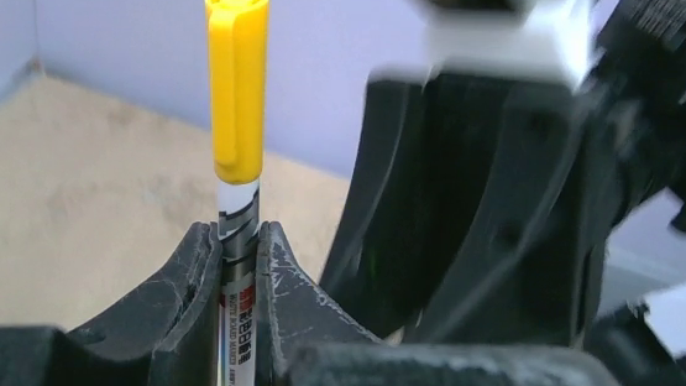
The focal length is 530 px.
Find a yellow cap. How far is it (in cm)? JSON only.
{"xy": [234, 0], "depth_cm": 10.5}
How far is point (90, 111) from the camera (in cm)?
74.1
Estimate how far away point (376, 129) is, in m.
0.194
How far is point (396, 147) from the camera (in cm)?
18.5
